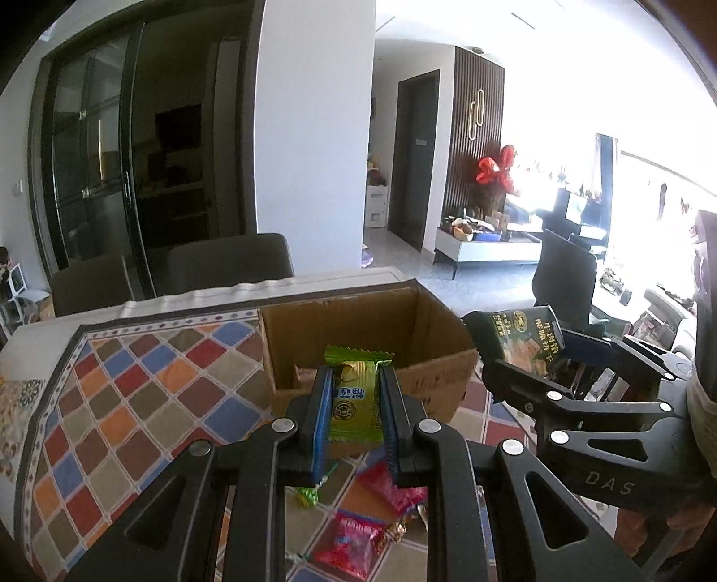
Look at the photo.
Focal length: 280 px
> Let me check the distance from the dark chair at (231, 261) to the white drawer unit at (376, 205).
Close to 320.9 centimeters.
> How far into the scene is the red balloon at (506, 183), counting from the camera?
Maybe 221.0 centimeters.
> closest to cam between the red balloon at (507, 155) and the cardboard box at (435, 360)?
Pretty sure it's the cardboard box.
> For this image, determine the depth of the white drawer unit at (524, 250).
It's about 262.6 centimeters away.
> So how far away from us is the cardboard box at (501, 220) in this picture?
Maybe 243.9 centimeters.
